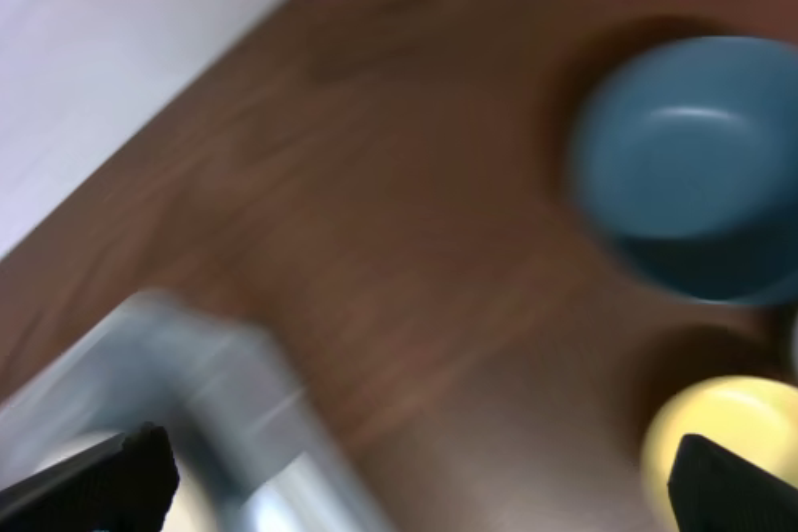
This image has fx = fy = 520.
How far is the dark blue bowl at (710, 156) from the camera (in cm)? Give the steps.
Physical size ≈ 18.0 cm
Opposite edges: (708, 37), (721, 301)
Size in the image = √((721 - 708)² + (301 - 37)²) = 264 px
Distance from the camera = focal length · physical size / size in the image = 520 · 18.0 / 264 = 35.5 cm
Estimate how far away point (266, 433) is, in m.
0.43
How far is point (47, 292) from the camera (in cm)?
47.6
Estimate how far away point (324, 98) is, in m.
0.44
